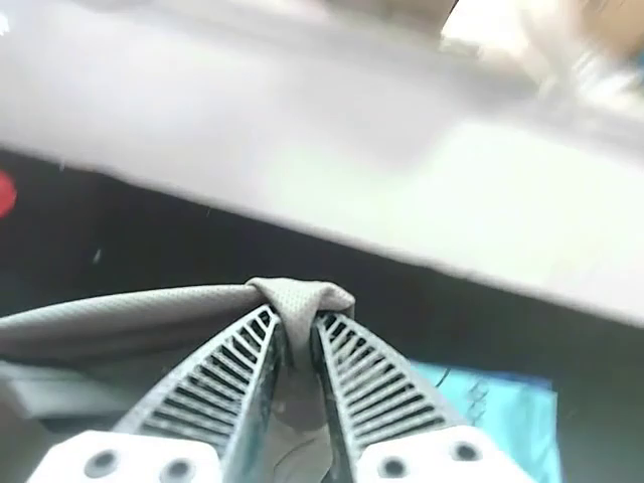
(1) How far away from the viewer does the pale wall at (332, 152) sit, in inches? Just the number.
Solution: 20.6
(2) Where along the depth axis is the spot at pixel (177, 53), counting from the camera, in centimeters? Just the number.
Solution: 50.5
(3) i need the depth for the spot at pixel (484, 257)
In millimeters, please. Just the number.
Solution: 561
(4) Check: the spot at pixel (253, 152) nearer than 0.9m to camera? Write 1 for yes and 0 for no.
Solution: 1
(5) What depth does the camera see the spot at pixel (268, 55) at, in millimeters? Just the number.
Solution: 480
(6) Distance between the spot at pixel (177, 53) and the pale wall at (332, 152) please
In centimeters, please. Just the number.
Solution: 20.1
